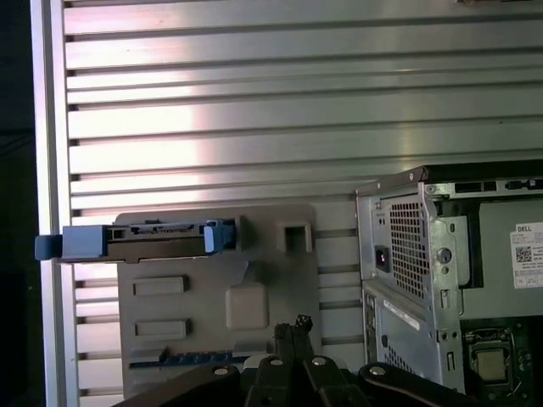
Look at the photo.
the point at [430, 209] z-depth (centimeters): 21
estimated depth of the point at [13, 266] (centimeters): 116
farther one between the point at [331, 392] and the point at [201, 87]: point at [201, 87]
